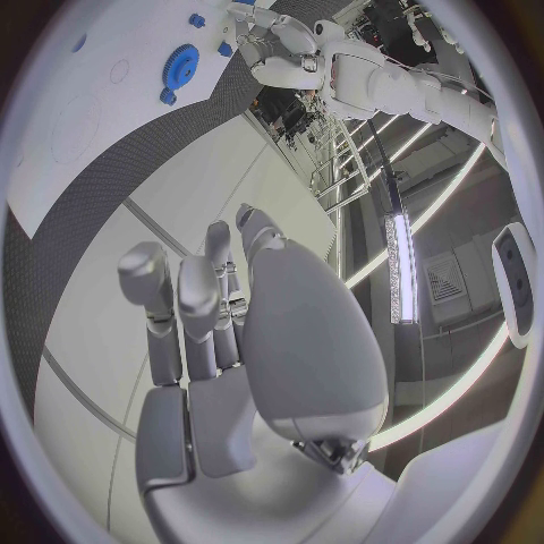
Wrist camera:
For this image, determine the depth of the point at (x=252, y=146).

~41.7 in.

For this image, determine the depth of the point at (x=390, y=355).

~62.5 in.

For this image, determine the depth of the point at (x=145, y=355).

~30.5 in.

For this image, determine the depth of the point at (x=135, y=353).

~28.9 in.

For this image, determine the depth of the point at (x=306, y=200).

~54.0 in.

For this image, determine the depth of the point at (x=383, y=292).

~77.8 in.

